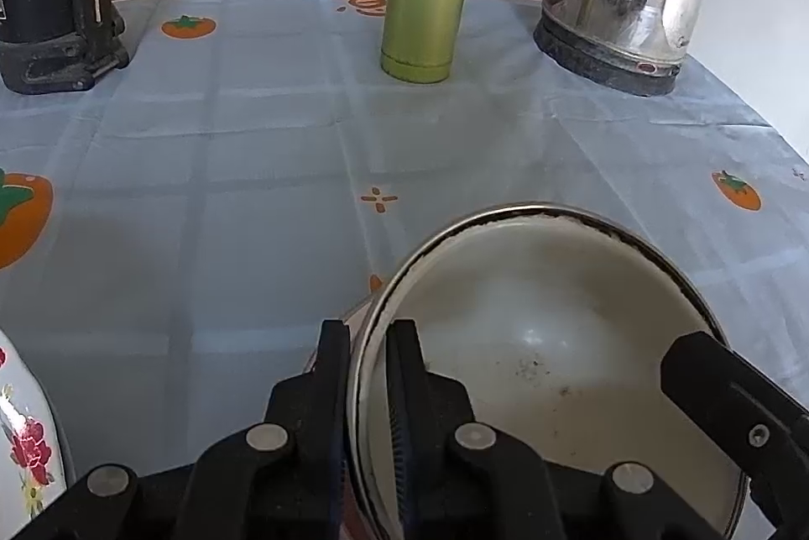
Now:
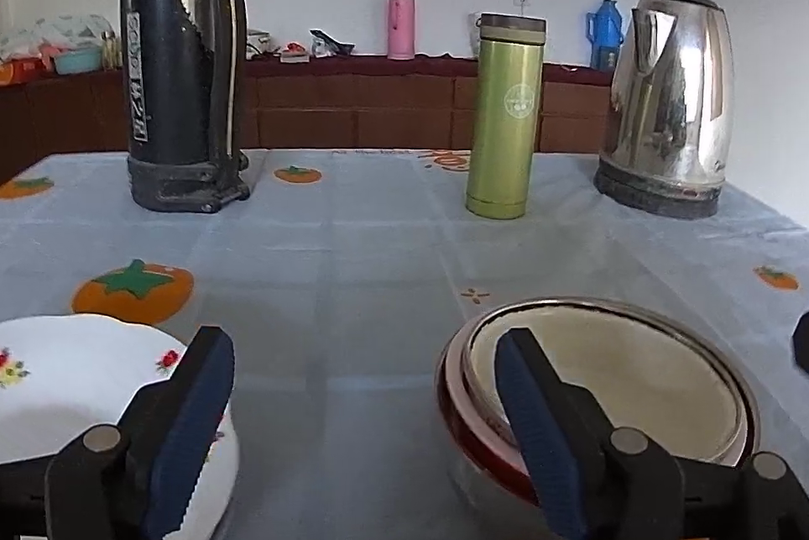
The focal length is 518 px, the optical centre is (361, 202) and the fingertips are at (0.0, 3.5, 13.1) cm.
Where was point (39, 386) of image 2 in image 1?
out of view
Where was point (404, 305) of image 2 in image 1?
[290, 214]
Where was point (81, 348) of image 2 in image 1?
out of view
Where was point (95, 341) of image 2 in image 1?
out of view
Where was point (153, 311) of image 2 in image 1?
[8, 246]
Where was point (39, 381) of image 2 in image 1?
out of view
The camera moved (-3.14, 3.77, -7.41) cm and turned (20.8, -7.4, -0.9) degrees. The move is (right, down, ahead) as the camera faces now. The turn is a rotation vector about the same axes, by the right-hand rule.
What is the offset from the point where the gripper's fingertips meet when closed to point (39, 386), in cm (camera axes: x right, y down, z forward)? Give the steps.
Match in image 1: out of view, so can't triangulate
Estimated depth ≈ 20.7 cm
Right of the camera ≈ -15.8 cm
Down from the camera ≈ 9.1 cm
Offset = (right, down, depth) − fingertips = (-15.8, 9.1, 20.7) − (0.0, 3.5, 13.1) = (-15.8, 5.6, 7.6) cm
Between the fingers? no
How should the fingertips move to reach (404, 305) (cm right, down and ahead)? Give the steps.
Match in image 1: (290, 214)
Lens distortion: small
Without the rotation = (290, 214) rotated by (-20.8, 7.4, 0.9) degrees = (353, 411)
Parallax in y = 411 − 305 = 106 px
Pixels from centre = 411 − 202 = 209 px
Depth = (focal length × move down − pixels from centre × move ahead) ÷ parallax = (518 × 3.77 − 209 × (-7.41)) ÷ 106 = (1952.86 − (-1548.69)) ÷ 106 = 3501.55 ÷ 106 = 33.0 cm
Right of the camera ≈ 2.8 cm
Down from the camera ≈ 6.7 cm
Offset = (right, down, depth) − fingertips = (2.8, 6.7, 33.0) − (0.0, 3.5, 13.1) = (2.8, 3.2, 19.9) cm
Between the fingers? no
